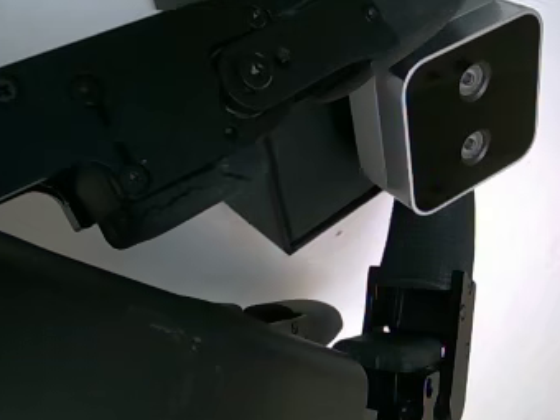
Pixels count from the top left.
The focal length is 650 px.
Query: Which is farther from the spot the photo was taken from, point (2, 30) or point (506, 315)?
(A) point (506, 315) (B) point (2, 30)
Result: A
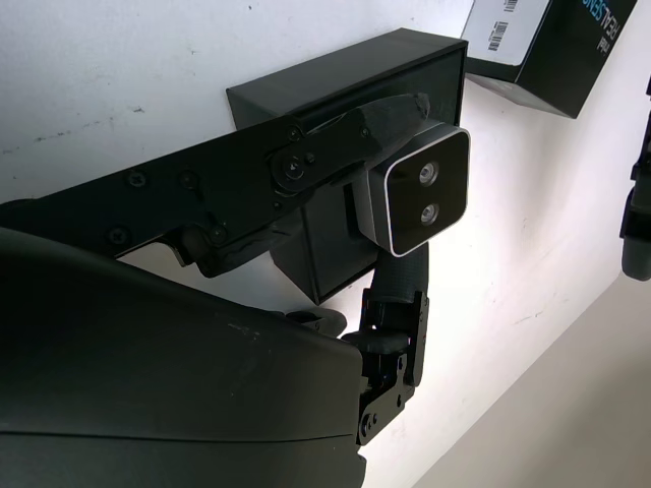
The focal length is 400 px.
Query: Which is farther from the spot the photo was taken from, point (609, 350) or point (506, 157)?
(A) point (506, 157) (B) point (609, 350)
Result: B
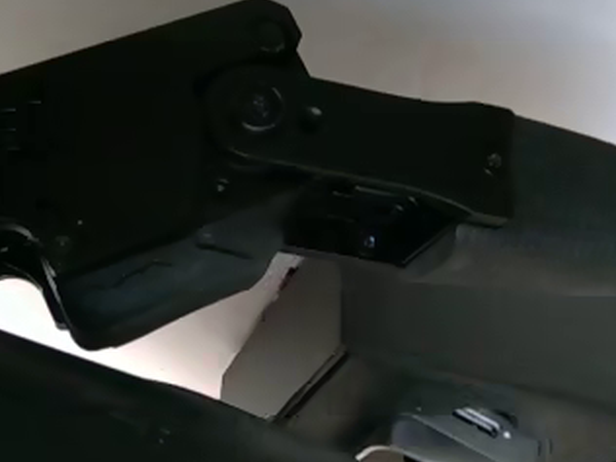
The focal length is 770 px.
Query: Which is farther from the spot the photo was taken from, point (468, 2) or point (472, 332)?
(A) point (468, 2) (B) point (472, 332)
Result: B
